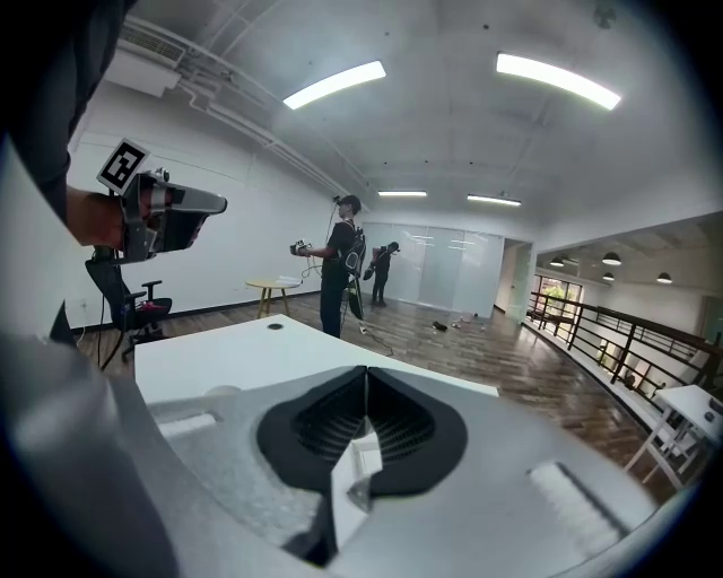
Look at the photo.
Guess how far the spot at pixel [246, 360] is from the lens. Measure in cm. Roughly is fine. About 37 cm
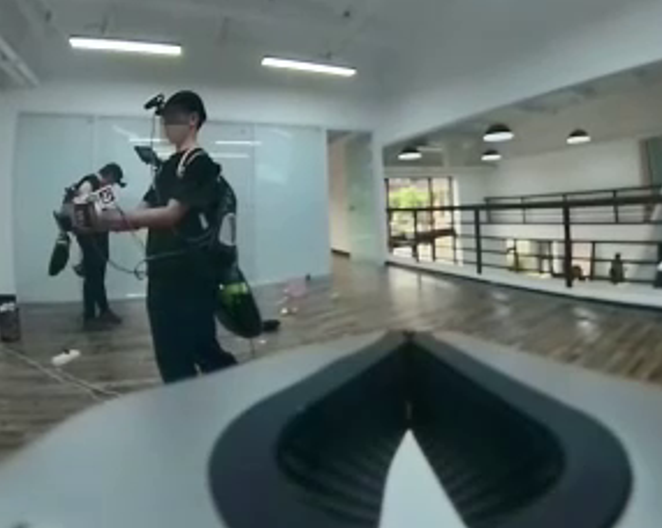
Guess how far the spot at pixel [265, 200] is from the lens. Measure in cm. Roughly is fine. About 469 cm
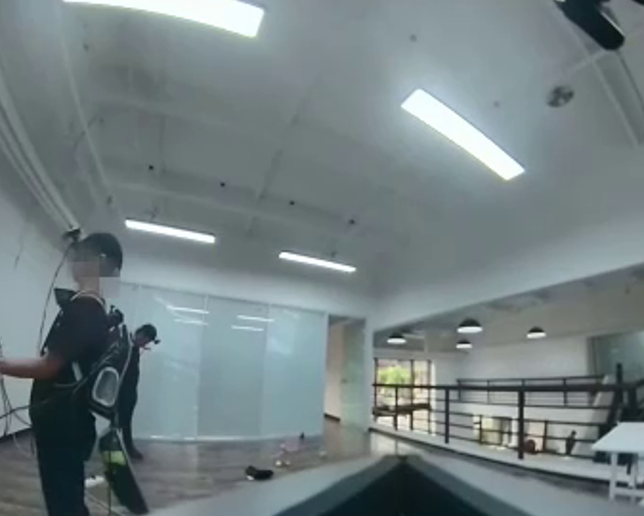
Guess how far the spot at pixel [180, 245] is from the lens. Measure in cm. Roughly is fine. About 464 cm
